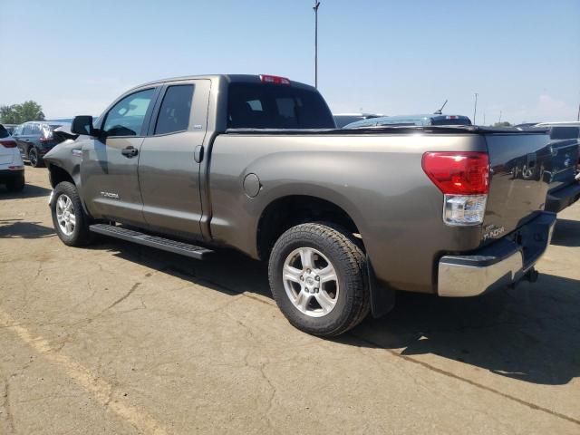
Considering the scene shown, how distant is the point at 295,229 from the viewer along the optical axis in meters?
3.31

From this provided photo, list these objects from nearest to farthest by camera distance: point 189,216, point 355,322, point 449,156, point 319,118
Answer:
point 449,156 → point 355,322 → point 189,216 → point 319,118

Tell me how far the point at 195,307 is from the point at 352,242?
5.10 ft

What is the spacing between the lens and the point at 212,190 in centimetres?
377

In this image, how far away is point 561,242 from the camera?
6.05m

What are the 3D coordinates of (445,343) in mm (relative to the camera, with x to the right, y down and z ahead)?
(1098, 893, 3229)

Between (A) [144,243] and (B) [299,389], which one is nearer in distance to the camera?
(B) [299,389]

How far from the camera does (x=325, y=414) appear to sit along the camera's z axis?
7.97 ft

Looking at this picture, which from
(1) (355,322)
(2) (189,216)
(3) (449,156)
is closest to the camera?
(3) (449,156)

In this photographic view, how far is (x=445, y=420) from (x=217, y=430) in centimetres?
118

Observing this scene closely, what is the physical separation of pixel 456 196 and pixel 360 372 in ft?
4.03

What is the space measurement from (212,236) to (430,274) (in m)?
1.94

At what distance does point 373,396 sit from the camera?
2590 mm

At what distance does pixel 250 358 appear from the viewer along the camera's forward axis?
3.02 metres

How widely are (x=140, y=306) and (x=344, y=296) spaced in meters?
1.83

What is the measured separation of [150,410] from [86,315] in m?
1.52

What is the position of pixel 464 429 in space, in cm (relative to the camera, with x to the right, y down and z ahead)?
(88, 107, 230)

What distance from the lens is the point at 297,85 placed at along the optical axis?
4828 mm

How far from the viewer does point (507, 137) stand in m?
2.92

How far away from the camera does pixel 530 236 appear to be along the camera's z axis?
3.39m

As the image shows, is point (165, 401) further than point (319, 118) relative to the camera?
No

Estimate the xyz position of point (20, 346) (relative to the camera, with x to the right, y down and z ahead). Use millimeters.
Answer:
(-1855, 888, 3143)
